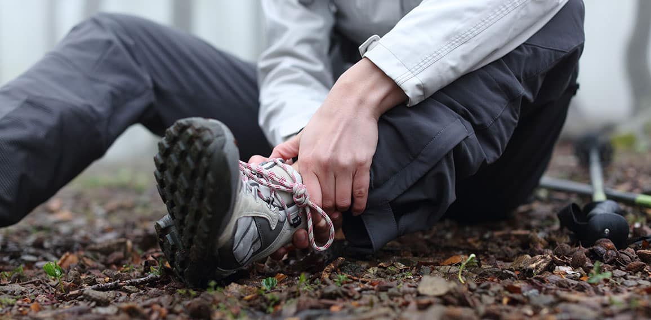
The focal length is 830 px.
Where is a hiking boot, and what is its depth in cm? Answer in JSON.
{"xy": [223, 203], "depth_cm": 86.4}
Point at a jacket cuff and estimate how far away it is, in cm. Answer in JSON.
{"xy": [393, 69], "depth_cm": 98.2}
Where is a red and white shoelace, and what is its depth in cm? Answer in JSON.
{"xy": [294, 191], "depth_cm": 97.0}
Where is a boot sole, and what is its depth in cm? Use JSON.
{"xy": [195, 195], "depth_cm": 87.6}
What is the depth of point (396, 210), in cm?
102.0
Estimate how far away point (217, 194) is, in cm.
85.7
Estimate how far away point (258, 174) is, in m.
0.976
